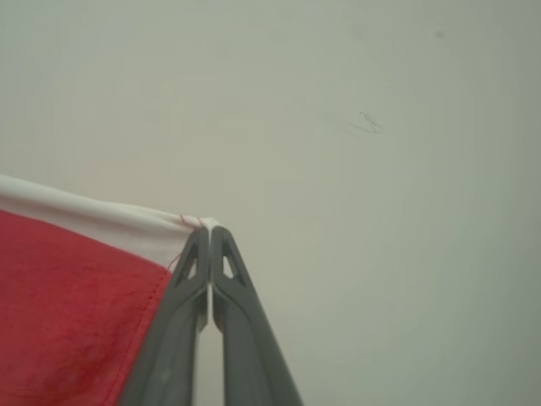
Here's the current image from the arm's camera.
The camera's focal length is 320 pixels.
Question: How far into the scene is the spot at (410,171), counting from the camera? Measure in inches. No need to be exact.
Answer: I'd estimate 13 inches.

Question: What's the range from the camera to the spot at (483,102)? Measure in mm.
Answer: Looks like 323 millimeters.

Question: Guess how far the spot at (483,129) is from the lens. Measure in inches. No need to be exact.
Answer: 13 inches or so.

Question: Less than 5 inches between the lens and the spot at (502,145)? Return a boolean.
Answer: false

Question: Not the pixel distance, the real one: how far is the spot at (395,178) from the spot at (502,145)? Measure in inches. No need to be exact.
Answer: Roughly 4 inches in a straight line.

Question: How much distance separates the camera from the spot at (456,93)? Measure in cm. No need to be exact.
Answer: 32 centimeters, roughly.

